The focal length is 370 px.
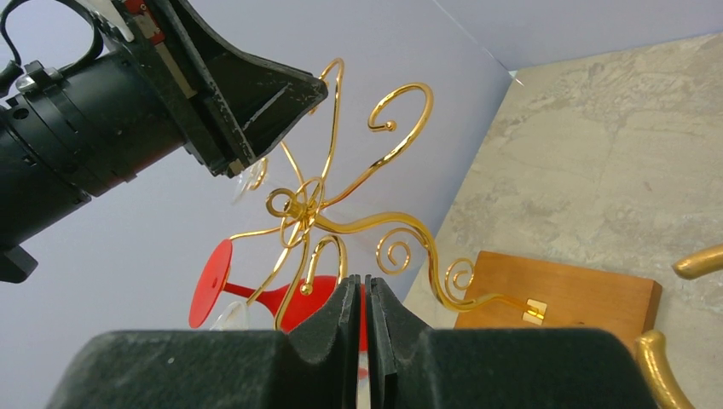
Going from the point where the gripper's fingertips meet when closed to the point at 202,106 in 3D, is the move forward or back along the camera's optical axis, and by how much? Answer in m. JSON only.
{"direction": "forward", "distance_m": 0.046}

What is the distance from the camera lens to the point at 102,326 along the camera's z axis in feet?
1.54

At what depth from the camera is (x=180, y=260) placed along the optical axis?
0.50 m

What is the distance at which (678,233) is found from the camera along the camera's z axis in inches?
13.53

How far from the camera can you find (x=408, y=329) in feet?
0.28

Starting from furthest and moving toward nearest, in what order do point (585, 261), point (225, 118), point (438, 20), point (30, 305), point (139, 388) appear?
1. point (438, 20)
2. point (30, 305)
3. point (585, 261)
4. point (225, 118)
5. point (139, 388)

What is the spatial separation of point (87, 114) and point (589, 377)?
0.21m

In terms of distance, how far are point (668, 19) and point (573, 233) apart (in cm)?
25.8

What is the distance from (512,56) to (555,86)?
0.10 meters

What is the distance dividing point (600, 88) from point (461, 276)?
31.0 centimetres

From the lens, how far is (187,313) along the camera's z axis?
0.51 m

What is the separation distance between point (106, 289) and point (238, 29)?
1.224 feet

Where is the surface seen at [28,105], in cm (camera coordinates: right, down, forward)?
(-14.9, -4.6, 16.1)

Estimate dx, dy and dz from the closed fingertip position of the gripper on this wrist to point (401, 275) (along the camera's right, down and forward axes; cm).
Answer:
(5.8, 8.6, 48.4)

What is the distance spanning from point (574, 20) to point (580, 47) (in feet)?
0.16

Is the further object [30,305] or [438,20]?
[438,20]

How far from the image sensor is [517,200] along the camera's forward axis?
0.51 metres

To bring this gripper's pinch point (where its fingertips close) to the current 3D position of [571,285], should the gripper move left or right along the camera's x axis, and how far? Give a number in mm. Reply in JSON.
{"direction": "right", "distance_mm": 215}

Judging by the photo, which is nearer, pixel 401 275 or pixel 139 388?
pixel 139 388

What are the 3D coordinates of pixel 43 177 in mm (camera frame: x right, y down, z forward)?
(-148, -15, 166)

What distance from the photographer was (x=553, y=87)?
1.780 ft

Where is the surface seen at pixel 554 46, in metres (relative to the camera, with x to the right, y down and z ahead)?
(0.271, -0.237, 0.533)

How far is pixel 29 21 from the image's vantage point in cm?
38.5

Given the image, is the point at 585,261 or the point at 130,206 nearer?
the point at 585,261

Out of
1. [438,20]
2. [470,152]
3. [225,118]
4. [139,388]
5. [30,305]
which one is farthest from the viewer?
[470,152]

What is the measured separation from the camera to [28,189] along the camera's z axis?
6.48 inches

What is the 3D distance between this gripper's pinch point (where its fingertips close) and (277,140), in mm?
128
